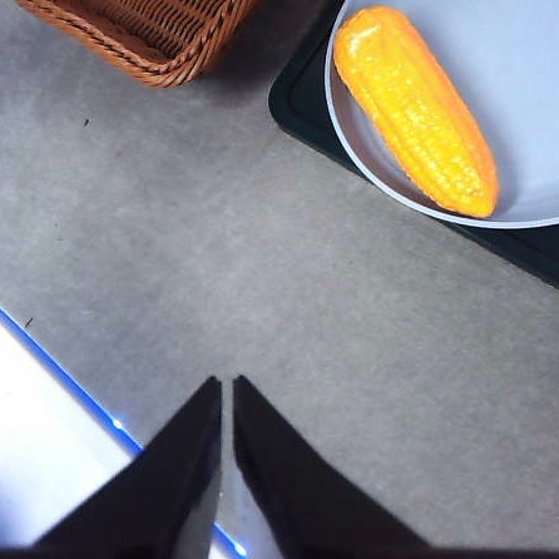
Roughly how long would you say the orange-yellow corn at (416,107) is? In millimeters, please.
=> 133mm.
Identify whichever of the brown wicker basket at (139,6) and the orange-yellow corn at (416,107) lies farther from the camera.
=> The brown wicker basket.
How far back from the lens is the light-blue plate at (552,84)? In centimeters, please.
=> 31.4cm.
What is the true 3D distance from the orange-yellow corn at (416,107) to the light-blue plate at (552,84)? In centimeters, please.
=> 8.5cm.
